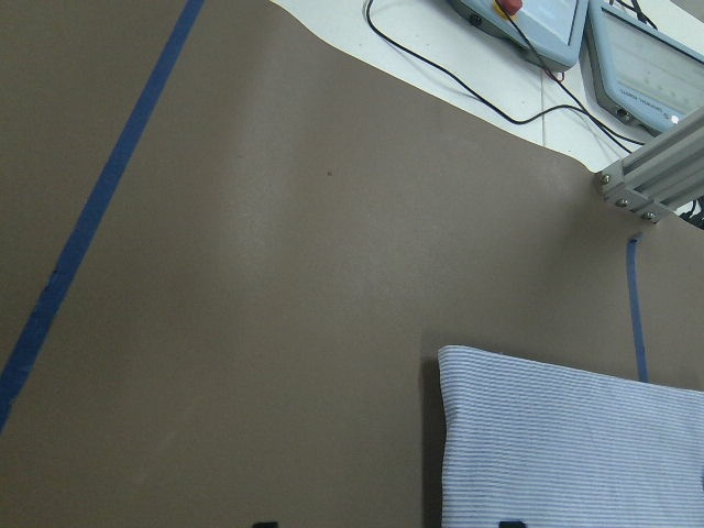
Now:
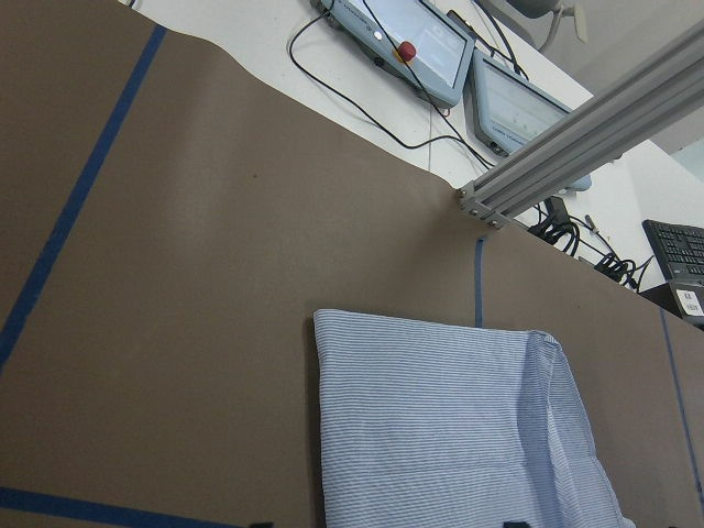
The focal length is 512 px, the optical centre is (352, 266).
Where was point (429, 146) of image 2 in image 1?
[542, 120]
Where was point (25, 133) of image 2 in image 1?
[20, 135]
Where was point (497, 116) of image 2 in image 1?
[625, 76]
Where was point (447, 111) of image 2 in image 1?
[561, 75]
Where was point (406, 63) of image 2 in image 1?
[510, 18]
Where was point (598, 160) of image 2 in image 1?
out of view
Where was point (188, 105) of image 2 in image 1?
[240, 83]
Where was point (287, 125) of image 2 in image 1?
[370, 102]
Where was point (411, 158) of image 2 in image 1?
[525, 136]
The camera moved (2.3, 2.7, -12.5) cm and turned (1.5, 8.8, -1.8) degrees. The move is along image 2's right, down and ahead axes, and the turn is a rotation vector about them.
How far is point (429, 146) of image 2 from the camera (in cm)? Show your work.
Match in image 1: (542, 120)
Lens distortion: small
Corrected for the turn = (542, 120) rotated by (-1.5, -8.8, 1.8) degrees = (460, 145)
Parallax in x = 460 − 429 = 31 px
Pixels from centre = 460 − 352 = 108 px
Depth = (focal length × move right − pixels from centre × move ahead) / parallax = (512 × 2.3 − 108 × (-12.5)) / 31 = (1177.6 − (-1350)) / 31 = 2527.6 / 31 = 81.5 cm
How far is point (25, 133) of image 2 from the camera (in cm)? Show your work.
Match in image 1: (20, 135)
Lens distortion: small
Corrected for the turn = (20, 135) rotated by (-1.5, -8.8, 1.8) degrees = (-97, 121)
Parallax in x = -97 − 25 = -122 px
Pixels from centre = -97 − 352 = -449 px
Depth = (focal length × move right − pixels from centre × move ahead) / parallax = (512 × 2.3 − (-449) × (-12.5)) / (-122) = (1177.6 − 5612.5) / (-122) = -4434.9 / (-122) = 36.4 cm
